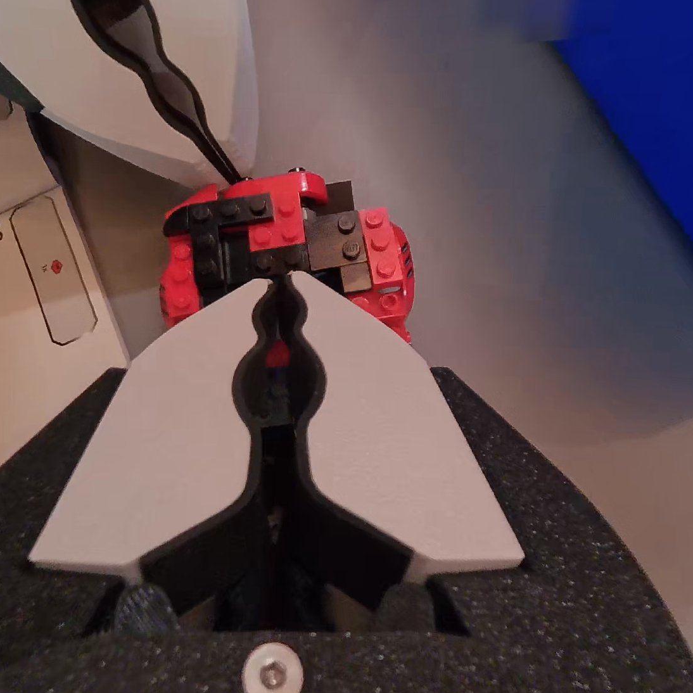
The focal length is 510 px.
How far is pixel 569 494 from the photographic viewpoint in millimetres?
78

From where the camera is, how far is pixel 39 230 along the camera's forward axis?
0.164 meters

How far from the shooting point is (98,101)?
0.119 m

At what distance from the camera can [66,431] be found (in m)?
0.077

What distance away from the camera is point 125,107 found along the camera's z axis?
0.123m

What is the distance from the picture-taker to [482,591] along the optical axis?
0.212 ft

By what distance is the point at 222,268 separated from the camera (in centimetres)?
13.9

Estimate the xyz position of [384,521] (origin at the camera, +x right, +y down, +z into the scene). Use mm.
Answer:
(4, 23, 71)

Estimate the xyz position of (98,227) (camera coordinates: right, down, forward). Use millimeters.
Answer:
(-88, -42, 167)

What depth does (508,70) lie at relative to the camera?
0.178 m

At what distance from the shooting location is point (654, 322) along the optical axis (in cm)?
16.4

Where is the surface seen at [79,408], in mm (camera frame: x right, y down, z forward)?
(-46, 10, 82)
